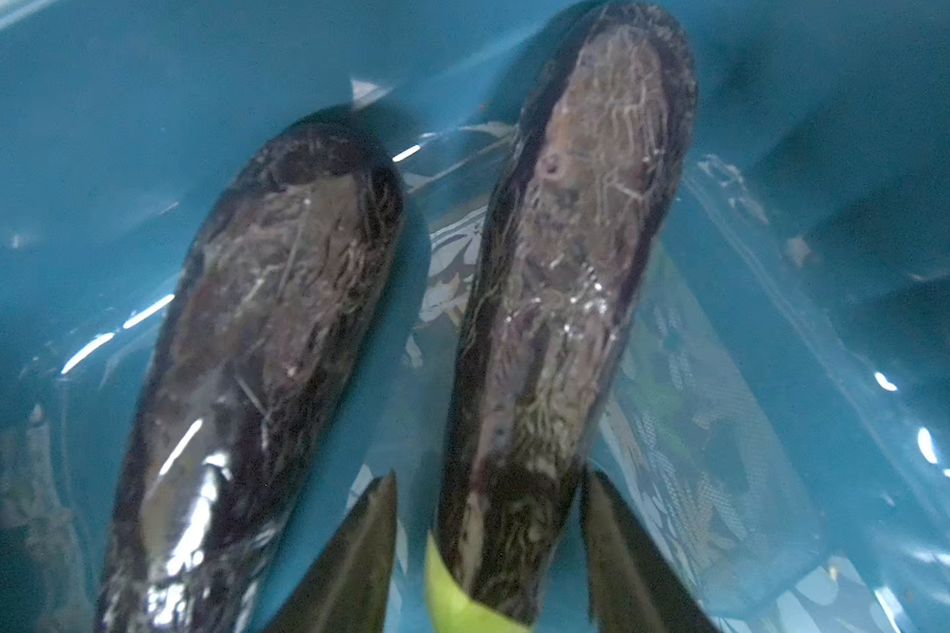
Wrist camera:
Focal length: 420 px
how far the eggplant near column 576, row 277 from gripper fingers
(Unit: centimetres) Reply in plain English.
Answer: The gap between the jaw tips and the eggplant near column 576, row 277 is about 5.2 centimetres.
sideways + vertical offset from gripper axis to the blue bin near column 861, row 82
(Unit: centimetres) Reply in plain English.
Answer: To line the gripper up with the blue bin near column 861, row 82 in its own frame, it should move 7.5 centimetres to the right and 8.0 centimetres up.
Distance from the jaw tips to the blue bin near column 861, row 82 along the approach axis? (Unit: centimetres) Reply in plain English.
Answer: Only counting the approach direction, the blue bin near column 861, row 82 is forward of the fingertip plane by 2.9 centimetres.
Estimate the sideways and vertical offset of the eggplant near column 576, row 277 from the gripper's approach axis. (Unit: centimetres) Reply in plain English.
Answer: To center the eggplant near column 576, row 277 on the tool axis, the gripper moves 1.8 centimetres to the right and 4.6 centimetres up.
